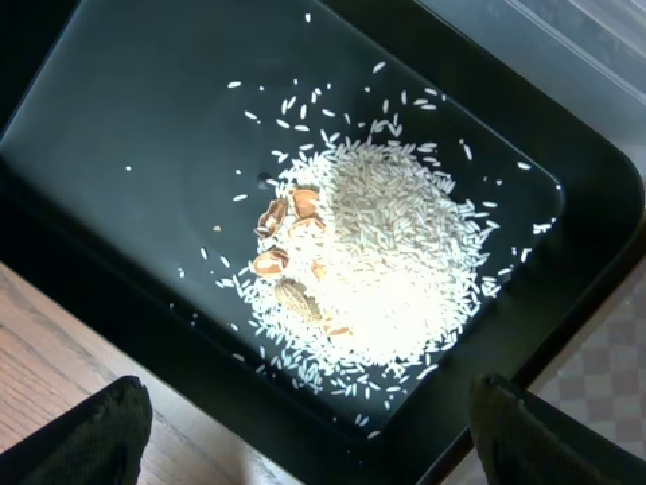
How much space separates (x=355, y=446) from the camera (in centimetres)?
22.6

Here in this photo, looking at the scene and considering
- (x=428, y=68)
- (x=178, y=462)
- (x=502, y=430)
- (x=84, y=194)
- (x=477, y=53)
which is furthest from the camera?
(x=178, y=462)

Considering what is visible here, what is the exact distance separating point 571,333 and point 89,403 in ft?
0.702

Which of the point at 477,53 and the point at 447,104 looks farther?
the point at 447,104

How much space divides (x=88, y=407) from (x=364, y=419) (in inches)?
6.91

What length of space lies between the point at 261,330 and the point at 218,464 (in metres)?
0.083

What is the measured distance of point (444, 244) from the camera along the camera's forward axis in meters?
0.211

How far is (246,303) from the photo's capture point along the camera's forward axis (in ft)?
0.726

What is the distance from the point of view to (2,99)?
206 mm

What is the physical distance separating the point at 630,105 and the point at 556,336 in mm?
117

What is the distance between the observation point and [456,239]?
211mm

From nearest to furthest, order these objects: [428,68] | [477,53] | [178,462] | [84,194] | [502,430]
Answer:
[502,430], [477,53], [428,68], [84,194], [178,462]

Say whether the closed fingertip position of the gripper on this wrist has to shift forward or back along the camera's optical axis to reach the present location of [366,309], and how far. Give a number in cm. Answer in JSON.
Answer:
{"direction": "forward", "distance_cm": 12.1}

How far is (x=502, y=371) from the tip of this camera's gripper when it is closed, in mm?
125

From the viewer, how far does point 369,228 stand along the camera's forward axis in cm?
21.0

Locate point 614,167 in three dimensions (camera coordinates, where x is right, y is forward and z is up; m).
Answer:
(0.113, 0.174, 0.029)

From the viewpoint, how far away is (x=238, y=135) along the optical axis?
0.692 ft

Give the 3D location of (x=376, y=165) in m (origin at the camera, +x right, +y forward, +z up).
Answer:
(0.025, 0.208, 0.037)

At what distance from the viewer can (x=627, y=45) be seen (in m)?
0.118

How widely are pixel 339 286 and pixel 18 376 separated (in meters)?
0.189

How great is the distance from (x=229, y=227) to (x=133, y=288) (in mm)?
61

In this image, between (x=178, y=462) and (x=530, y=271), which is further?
(x=178, y=462)

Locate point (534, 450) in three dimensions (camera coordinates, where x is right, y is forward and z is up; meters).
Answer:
(0.032, 0.067, -0.032)

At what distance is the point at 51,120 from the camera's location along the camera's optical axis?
0.215 m

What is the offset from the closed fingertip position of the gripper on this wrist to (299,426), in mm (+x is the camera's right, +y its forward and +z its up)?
(-7, 124, -58)

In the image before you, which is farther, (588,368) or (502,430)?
(588,368)

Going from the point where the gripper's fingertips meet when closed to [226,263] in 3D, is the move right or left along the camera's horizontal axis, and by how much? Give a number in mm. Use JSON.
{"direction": "left", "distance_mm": 44}
